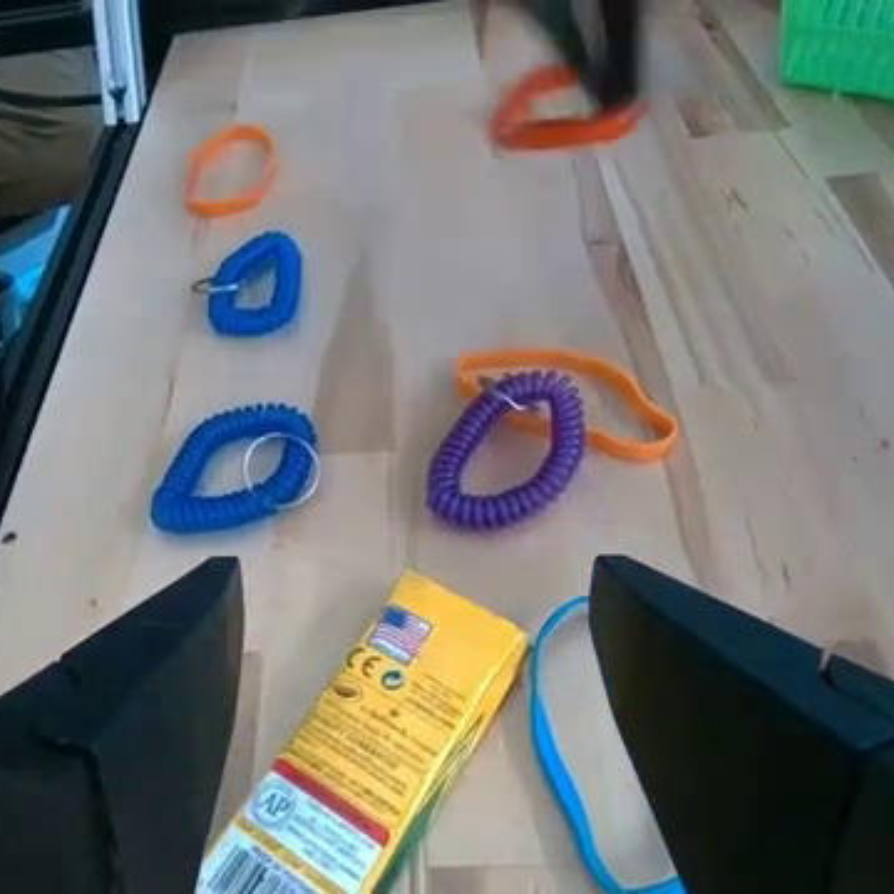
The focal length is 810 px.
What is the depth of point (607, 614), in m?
0.100
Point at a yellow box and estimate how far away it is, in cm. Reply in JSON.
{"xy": [326, 830], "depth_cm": 18.2}
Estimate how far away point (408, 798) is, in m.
0.185
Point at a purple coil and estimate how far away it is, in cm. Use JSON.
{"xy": [470, 510], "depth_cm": 24.1}
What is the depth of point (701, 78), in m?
0.396
